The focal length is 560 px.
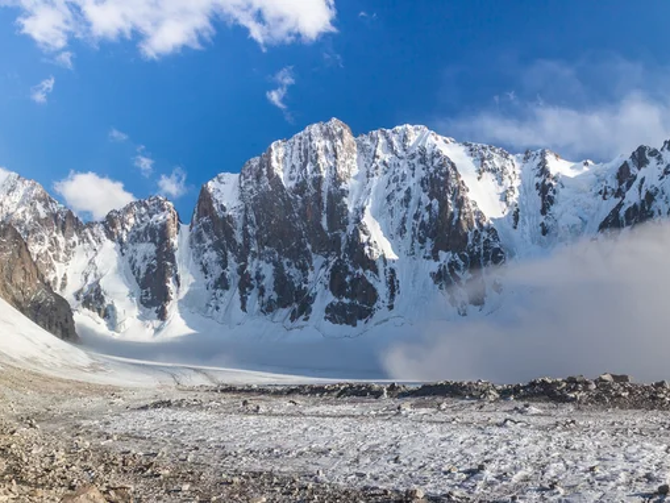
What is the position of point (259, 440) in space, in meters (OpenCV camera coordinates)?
(-2.41, 6.09, 18.27)

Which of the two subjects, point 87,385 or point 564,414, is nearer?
point 564,414

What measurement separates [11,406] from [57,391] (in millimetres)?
13207

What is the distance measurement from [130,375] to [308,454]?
226 ft

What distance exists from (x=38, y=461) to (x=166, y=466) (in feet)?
10.9

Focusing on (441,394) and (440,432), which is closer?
(440,432)

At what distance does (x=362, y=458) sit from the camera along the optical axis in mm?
15039

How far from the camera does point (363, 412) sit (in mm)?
23957

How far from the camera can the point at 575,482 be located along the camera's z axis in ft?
38.7

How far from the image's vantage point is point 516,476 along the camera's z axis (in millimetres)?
12532

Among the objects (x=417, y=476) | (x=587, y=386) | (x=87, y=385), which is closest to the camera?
(x=417, y=476)

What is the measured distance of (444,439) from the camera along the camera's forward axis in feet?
54.1

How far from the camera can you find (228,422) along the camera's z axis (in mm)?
22777

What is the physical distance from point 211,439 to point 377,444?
6.15 metres

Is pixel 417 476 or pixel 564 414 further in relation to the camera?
pixel 564 414

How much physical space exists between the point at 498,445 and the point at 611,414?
243 inches

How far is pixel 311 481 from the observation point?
13287 millimetres

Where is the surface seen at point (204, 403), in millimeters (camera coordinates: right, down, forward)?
(-7198, 8425, 31477)

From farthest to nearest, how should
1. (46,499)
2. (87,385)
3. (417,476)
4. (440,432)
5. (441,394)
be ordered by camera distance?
(87,385) → (441,394) → (440,432) → (417,476) → (46,499)

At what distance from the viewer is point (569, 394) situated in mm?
22694

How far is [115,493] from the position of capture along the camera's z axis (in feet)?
39.5

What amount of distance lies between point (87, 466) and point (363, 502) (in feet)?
26.4

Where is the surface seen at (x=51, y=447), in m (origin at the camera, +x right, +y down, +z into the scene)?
(-9.03, 6.25, 18.31)
